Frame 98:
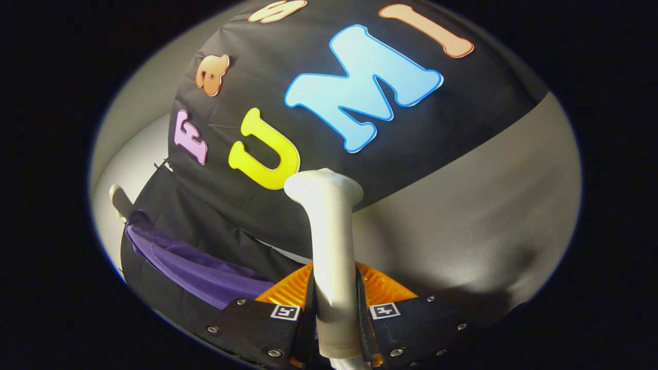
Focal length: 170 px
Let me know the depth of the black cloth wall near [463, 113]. 29.1 cm
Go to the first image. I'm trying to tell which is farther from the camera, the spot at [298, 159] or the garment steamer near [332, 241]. the spot at [298, 159]
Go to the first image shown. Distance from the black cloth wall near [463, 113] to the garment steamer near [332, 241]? 46.3 cm
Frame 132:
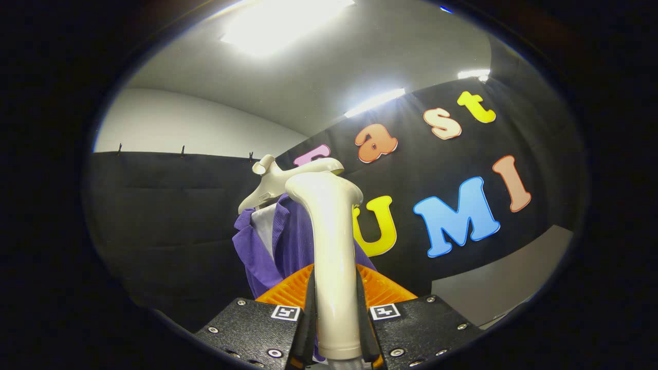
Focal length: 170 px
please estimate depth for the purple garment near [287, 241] 31.5 cm
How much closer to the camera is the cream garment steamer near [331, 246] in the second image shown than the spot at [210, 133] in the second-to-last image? 47.1 cm
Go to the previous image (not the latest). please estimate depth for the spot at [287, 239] 96.6 cm
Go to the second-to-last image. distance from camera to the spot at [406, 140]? 40.7 cm
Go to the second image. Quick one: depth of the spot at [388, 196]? 78.4 cm
